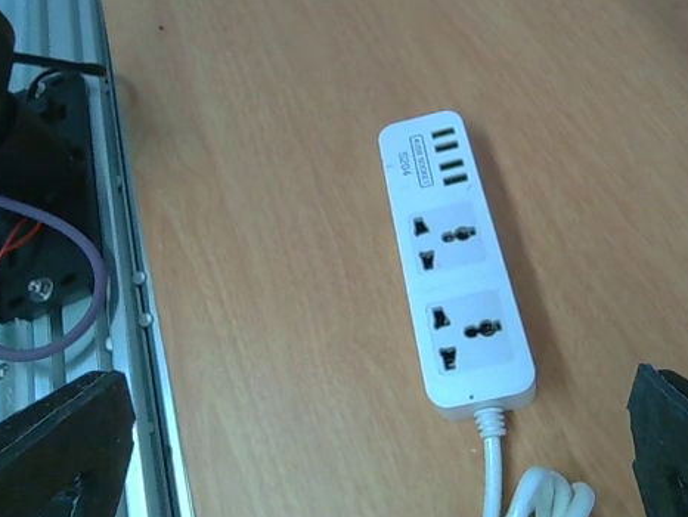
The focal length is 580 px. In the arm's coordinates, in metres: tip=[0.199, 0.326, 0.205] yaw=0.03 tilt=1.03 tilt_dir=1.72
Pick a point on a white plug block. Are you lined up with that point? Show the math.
White plug block: pixel (476, 361)
Going straight down, the gripper lands at: (464, 504)
Gap right in the image: about 0.012 m
Gap up in the image: about 0.055 m
Image right, in the arm's axes = (cos(yaw), sin(yaw)) = (cos(0.03), sin(0.03)) = (1.000, 0.030)
Image up, in the arm's axes = (-sin(yaw), cos(yaw)) = (-0.030, 1.000)
Move = gap right * image right + gap up * image up = 0.012 * (1.000, 0.030) + 0.055 * (-0.030, 1.000) = (0.010, 0.055) m
Target = tip + move = (0.199, 0.326) + (0.010, 0.055) = (0.209, 0.381) m
Length of the move = sqrt(0.010^2 + 0.055^2) = 0.056 m
Lined up (within 0.02 m)? 0.056 >= 0.02, so no
